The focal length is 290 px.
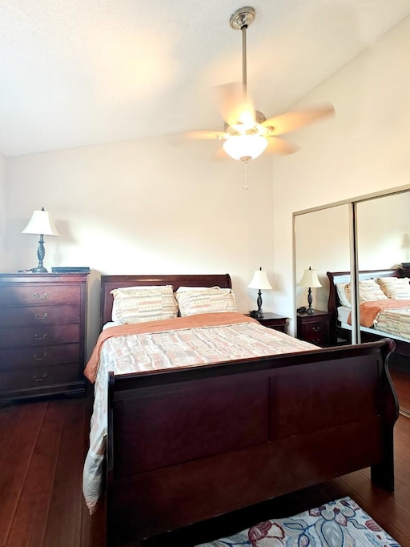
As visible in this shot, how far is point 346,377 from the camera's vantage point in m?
1.67

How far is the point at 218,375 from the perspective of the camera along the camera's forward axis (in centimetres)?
143

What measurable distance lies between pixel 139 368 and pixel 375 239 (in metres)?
2.42

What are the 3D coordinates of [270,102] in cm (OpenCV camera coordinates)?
(75, -198, 325)

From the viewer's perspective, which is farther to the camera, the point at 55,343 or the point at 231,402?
the point at 55,343

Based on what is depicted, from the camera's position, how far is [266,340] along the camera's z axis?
232 cm

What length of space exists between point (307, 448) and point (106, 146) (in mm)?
3442

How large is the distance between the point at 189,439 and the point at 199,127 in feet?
10.6

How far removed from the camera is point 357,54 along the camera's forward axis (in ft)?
8.67

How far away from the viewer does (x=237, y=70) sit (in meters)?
2.37

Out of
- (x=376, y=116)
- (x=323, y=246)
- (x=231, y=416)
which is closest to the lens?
(x=231, y=416)

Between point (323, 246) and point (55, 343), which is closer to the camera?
point (55, 343)

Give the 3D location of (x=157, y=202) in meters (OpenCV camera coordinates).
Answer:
(-0.59, -0.89, 3.58)

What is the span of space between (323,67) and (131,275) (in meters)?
2.97

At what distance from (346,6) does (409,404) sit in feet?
10.3

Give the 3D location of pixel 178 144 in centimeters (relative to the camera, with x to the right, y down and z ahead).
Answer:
(-21, -104, 230)

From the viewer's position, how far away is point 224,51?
2.10 metres

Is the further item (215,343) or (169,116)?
(169,116)

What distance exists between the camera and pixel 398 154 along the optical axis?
7.88 ft

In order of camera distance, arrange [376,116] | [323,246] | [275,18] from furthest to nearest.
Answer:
1. [323,246]
2. [376,116]
3. [275,18]

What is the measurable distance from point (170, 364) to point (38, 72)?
208 cm

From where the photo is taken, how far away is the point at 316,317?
3.55 meters

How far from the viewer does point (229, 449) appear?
4.75 ft
